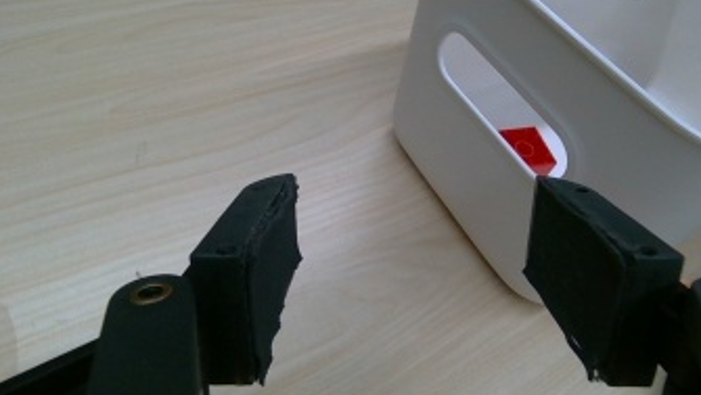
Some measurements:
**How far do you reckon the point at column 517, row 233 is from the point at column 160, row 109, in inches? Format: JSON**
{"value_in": 9}

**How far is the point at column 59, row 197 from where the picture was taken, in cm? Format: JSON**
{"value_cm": 26}

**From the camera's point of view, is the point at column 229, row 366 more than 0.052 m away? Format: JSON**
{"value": true}

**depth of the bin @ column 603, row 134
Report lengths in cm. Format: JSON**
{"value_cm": 15}

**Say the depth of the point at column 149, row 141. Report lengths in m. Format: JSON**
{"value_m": 0.28}

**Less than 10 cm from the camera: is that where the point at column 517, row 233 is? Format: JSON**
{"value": false}

